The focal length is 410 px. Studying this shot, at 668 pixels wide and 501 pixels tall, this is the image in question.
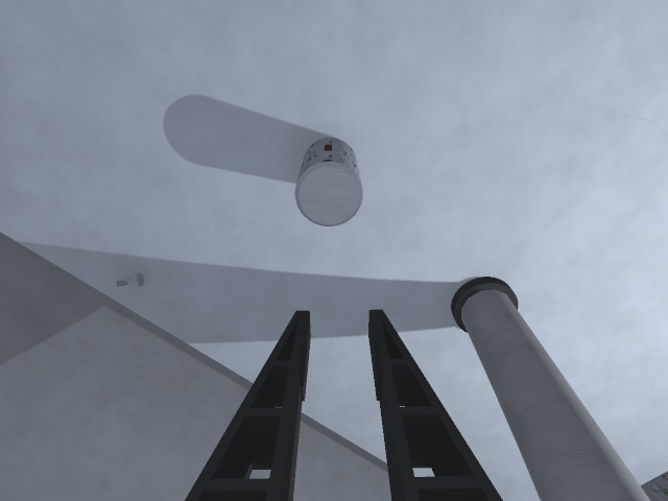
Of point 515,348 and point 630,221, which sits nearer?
point 515,348

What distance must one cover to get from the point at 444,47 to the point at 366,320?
0.371 metres

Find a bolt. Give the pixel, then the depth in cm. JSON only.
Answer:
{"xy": [135, 280], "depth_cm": 55.6}

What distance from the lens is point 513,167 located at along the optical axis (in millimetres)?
506

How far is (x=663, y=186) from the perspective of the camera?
517 millimetres

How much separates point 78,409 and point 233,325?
259 mm

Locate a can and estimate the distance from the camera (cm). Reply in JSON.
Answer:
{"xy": [329, 183], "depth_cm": 38.8}

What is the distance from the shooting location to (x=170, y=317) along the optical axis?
0.606m

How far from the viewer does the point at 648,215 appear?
53.4 cm

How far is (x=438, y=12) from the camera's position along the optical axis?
43.2cm

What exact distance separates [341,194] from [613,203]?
14.79 inches

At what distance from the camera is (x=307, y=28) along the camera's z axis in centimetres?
43.8

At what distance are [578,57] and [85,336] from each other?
819 millimetres

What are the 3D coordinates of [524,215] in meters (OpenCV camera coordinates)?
(0.248, -0.046, 0.534)

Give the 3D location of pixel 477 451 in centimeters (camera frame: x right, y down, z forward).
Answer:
(25.8, 36.1, 73.6)

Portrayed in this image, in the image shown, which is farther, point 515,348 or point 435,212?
point 435,212

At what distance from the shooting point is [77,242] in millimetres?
551

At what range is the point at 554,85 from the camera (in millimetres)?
464

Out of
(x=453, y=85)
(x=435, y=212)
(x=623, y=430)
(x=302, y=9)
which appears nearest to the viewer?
(x=302, y=9)
